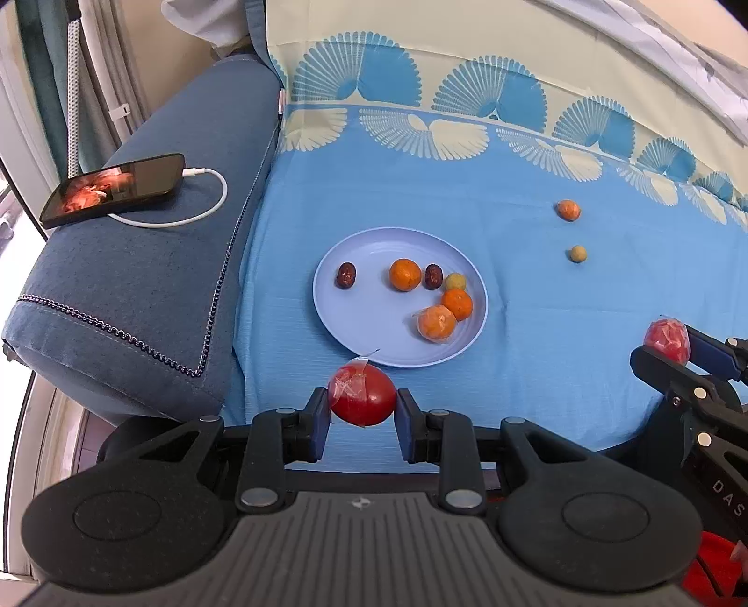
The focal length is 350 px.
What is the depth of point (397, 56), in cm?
55.5
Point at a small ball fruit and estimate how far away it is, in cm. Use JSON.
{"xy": [456, 281], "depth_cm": 40.0}
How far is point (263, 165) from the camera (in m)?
0.521
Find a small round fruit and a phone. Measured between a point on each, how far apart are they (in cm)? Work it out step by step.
Small round fruit: pixel (403, 272), depth ≈ 39.3 cm
Phone: pixel (120, 188), depth ≈ 26.0 cm
Offset in the image plane ≈ 29.0 cm
Depth offset = 39.3 − 26.0 = 13.3 cm
Total distance = √(offset in the image plane² + depth offset²) = √(29.0² + 13.3²) = 31.9 cm
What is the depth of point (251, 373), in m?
0.330
